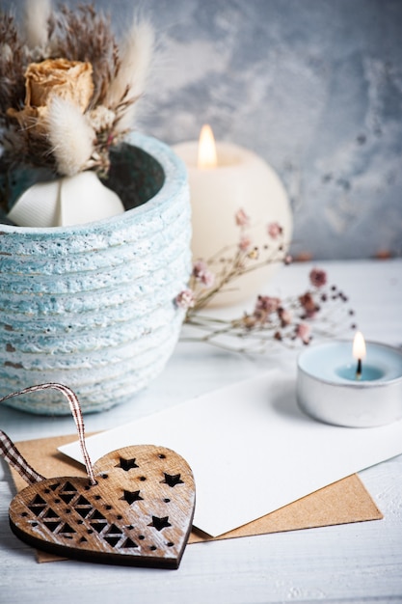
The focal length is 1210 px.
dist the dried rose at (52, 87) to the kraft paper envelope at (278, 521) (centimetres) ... 17
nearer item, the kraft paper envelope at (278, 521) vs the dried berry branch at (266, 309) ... kraft paper envelope
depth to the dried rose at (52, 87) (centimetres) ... 42
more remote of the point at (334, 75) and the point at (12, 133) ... point at (334, 75)
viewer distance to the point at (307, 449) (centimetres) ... 43
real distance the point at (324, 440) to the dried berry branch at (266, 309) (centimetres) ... 7
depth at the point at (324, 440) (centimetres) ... 44
